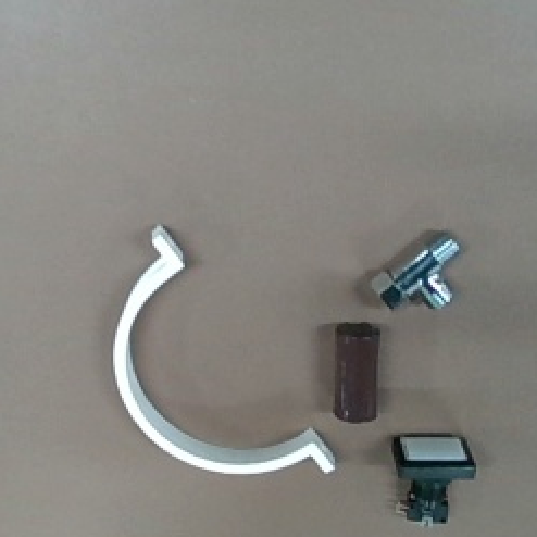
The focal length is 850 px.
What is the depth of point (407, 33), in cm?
50.9
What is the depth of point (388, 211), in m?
0.539
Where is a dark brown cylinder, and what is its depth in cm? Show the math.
Position in the image: (359, 340)
Opposite edges: (355, 422), (357, 325)
Size in pixels = √((357 − 355)² + (422 − 325)²) = 97 px
Real size ≈ 6.4 cm
Distance = focal length × real size ÷ size in pixels = 850 × 6.4 ÷ 97 = 56.1 cm
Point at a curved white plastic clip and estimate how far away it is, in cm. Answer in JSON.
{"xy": [209, 457], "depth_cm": 57.4}
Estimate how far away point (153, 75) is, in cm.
52.2
